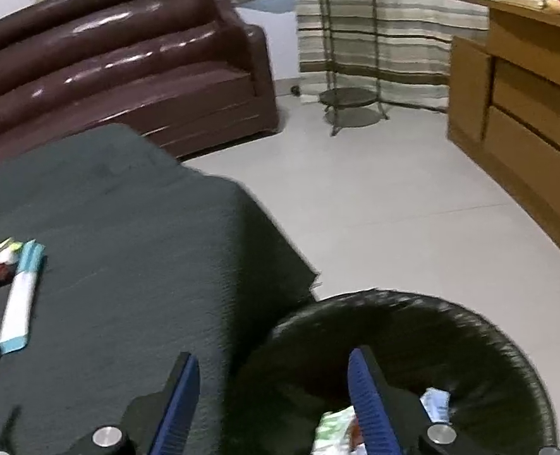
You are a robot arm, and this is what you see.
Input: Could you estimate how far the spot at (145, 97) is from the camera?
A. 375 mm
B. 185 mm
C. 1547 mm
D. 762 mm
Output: C. 1547 mm
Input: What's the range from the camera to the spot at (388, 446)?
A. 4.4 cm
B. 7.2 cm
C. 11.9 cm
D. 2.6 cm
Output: B. 7.2 cm
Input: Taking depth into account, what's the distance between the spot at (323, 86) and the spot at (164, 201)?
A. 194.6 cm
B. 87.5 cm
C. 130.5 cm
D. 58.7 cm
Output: A. 194.6 cm
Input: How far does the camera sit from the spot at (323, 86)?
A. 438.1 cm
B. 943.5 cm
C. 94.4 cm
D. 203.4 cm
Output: D. 203.4 cm
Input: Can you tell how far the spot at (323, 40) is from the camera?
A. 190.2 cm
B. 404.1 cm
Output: A. 190.2 cm
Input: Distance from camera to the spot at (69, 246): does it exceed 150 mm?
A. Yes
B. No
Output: A. Yes
